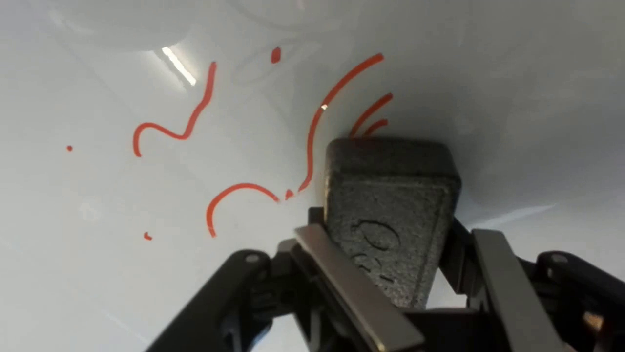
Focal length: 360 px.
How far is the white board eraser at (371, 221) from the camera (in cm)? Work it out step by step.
True span ~ 4.9 cm
Opposite edges: (324, 219), (451, 225)
Span in pixels = sqrt((451 - 324)**2 + (225 - 219)**2) = 127 px
Distance from the camera = focal length * true span / span in pixels = 360 * 4.9 / 127 = 13.9 cm
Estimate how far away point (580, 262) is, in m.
0.116
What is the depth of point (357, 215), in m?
0.139
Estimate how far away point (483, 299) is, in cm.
10.2
